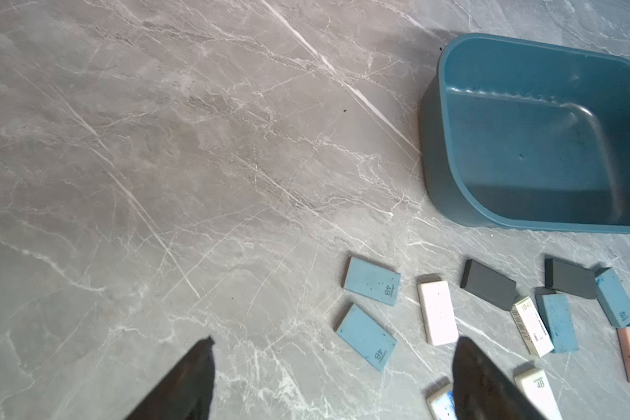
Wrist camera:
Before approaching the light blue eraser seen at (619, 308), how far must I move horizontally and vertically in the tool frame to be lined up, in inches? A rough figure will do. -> 10 in to the right, then 6 in down
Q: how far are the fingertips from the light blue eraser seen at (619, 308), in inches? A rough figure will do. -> Around 13 in
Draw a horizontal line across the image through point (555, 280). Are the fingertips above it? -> No
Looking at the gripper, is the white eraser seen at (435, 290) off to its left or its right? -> Right
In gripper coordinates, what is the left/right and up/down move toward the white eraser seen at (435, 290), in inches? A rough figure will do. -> 3 in to the right, then 5 in down
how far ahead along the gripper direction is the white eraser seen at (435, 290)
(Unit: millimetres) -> Around 137 mm
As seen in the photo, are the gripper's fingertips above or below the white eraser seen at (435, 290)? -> Below
